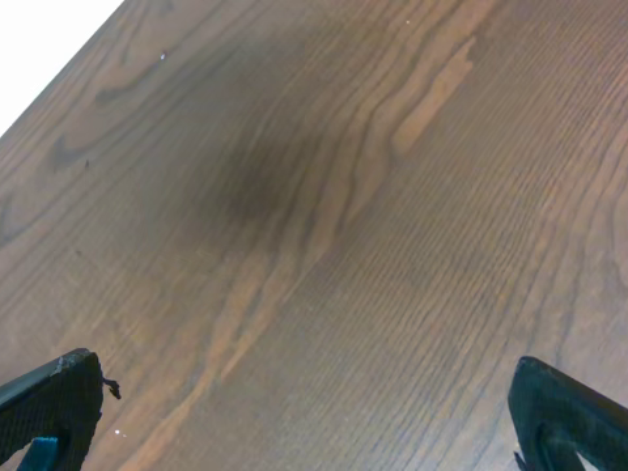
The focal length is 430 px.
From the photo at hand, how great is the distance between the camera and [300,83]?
1.239 ft

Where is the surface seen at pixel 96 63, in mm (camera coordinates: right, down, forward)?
(-227, -179, 431)

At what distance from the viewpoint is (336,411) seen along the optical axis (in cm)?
29.8

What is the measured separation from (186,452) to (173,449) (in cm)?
1.1

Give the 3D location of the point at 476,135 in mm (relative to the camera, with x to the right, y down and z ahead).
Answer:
(127, -78, 334)

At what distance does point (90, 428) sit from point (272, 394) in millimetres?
231

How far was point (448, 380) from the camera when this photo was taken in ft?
0.954

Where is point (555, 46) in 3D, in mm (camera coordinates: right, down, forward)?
(193, -151, 342)

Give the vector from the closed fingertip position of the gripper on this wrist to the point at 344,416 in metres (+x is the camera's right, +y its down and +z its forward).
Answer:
(0.024, 0.092, 0.202)

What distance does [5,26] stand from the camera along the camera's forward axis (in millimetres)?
368

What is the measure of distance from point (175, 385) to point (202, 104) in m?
0.248

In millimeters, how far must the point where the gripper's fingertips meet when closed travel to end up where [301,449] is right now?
231

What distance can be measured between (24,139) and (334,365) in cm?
38.3

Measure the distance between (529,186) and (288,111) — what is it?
7.98 inches

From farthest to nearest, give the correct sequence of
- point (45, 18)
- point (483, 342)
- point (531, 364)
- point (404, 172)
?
1. point (45, 18)
2. point (404, 172)
3. point (483, 342)
4. point (531, 364)

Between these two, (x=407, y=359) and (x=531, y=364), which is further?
(x=407, y=359)

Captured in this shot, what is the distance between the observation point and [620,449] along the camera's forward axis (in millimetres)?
64

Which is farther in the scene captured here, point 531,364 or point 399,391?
point 399,391

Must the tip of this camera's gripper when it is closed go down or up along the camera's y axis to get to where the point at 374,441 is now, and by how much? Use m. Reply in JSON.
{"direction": "down", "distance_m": 0.105}

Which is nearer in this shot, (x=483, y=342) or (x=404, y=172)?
(x=483, y=342)

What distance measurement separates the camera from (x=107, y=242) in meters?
0.371

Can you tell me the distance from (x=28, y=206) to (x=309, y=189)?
0.277m

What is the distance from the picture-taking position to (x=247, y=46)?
15.73 inches

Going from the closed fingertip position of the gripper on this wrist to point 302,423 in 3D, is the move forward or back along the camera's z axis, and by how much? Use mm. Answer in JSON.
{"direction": "forward", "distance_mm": 205}

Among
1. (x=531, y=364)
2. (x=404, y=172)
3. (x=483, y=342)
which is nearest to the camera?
(x=531, y=364)

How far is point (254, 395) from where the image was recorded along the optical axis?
312 mm

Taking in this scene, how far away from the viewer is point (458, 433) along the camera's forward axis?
0.922 ft
